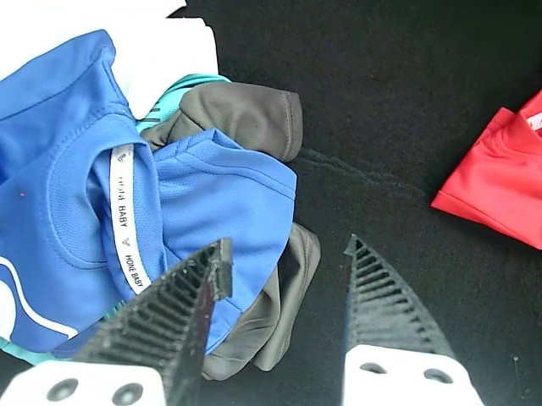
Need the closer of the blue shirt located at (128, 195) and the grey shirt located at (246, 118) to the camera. blue shirt
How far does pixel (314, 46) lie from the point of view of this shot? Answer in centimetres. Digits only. 33.4
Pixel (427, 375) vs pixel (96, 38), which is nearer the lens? pixel (427, 375)
